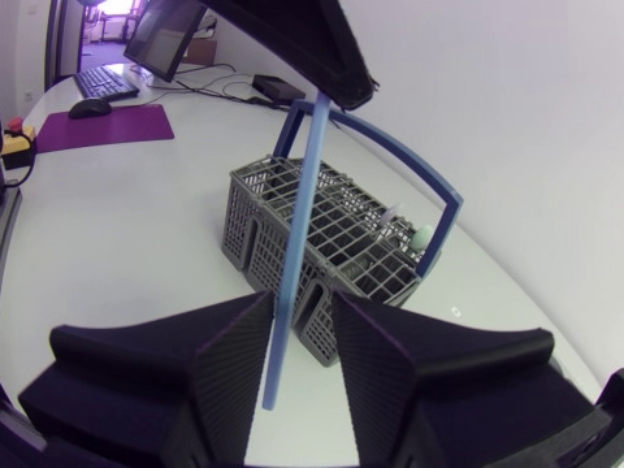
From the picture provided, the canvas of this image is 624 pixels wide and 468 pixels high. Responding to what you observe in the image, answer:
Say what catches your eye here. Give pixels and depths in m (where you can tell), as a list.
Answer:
- basket [332,234]: 0.290 m
- stick [302,222]

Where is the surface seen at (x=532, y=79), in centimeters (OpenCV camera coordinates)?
(48.1, -32.4, 44.1)

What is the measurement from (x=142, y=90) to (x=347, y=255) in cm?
92.5

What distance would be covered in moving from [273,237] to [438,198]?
22.15 inches

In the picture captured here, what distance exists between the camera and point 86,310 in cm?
24.7

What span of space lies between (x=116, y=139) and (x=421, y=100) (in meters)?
0.76

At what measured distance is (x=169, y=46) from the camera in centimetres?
70.6

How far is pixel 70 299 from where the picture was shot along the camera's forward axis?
0.806 feet

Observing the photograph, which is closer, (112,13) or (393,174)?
(393,174)

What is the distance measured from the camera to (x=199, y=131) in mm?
641

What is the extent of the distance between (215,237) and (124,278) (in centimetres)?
14.3

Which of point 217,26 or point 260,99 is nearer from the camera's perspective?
point 260,99

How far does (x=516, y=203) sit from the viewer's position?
547 mm

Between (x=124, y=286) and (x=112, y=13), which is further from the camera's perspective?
(x=112, y=13)

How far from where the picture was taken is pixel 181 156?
53.4 cm

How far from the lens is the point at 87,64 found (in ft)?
8.65

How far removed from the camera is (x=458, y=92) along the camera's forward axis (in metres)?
0.60

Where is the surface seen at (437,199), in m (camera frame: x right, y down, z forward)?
(0.326, -0.087, 0.717)
